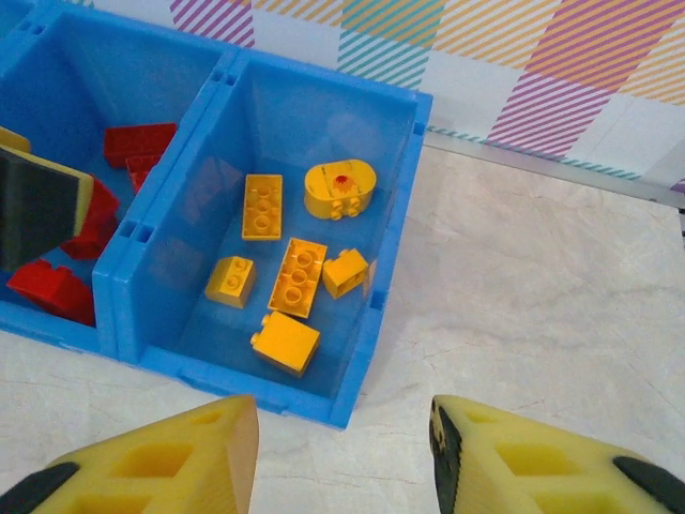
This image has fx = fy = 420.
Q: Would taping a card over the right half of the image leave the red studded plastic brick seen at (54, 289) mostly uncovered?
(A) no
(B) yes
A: B
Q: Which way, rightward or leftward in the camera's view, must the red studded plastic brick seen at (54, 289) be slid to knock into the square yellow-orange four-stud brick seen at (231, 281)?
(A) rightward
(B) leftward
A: A
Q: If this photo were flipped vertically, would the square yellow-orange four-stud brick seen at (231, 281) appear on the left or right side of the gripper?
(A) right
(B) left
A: B
